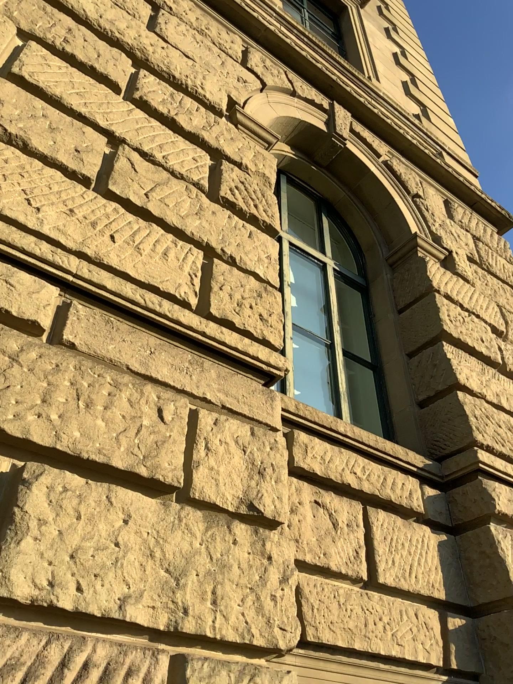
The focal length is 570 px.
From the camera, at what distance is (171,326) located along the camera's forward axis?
2787 mm

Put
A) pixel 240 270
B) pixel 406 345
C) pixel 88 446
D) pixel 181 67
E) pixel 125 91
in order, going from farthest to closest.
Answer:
pixel 406 345 > pixel 181 67 > pixel 125 91 > pixel 240 270 > pixel 88 446

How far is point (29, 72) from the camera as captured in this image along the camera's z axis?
3100 millimetres

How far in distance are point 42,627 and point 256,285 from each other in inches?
84.3

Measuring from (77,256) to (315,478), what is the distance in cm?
176

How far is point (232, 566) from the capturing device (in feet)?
7.24

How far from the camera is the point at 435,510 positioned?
12.2 feet

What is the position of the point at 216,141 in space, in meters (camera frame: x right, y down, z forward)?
(-0.28, -1.37, 4.01)

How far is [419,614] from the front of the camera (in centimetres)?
315

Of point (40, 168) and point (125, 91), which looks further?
point (125, 91)

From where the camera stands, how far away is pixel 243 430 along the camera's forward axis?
8.81ft

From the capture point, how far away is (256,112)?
483cm

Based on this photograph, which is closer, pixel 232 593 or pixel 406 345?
pixel 232 593

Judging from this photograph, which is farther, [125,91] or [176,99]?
[176,99]

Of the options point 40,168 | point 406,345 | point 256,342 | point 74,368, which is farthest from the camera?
point 406,345

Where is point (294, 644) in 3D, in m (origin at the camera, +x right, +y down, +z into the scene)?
(0.15, 1.22, 2.25)

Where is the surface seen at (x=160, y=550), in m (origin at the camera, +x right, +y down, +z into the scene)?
(-0.34, 0.78, 2.06)

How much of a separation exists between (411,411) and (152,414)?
2.68 m

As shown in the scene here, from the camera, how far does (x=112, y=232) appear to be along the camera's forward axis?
2.84 metres

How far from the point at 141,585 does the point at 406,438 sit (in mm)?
2941

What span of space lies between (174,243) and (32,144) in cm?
84

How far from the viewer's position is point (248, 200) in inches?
150

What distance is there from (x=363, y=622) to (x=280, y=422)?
111 cm
